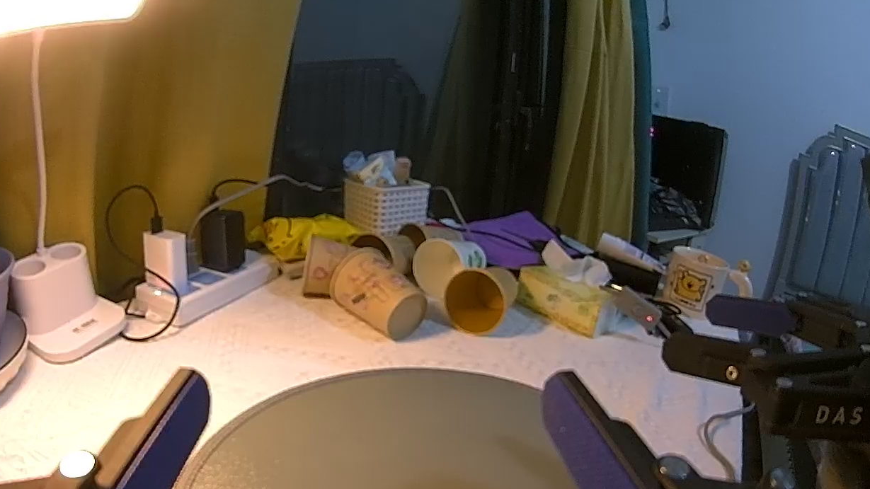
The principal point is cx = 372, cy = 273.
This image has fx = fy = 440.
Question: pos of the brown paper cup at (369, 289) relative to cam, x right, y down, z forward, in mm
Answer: (-3, 33, 426)

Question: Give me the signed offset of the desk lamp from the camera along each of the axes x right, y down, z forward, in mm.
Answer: (-296, 43, 330)

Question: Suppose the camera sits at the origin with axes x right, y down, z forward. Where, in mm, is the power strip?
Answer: (-172, 36, 446)

